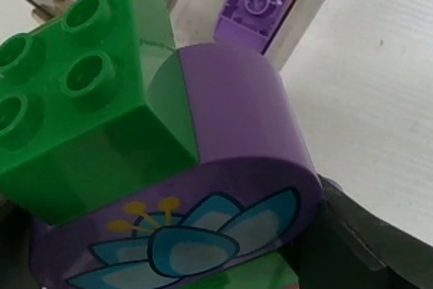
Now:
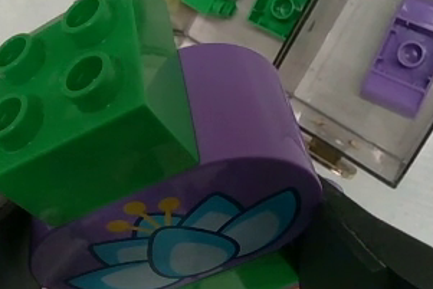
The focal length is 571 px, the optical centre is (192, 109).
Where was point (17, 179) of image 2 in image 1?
on the gripper
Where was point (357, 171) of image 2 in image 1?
hidden
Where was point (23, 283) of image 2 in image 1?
on the gripper
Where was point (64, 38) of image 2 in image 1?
on the gripper
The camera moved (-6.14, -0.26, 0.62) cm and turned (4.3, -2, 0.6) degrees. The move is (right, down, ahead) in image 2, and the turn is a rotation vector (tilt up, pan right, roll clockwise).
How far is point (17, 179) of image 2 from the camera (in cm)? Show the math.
In image 1: it moves with the camera, so can't triangulate
Depth by eye: about 9.8 cm
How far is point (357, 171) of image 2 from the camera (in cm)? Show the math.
In image 1: hidden, so can't triangulate
Depth by eye: about 32.8 cm
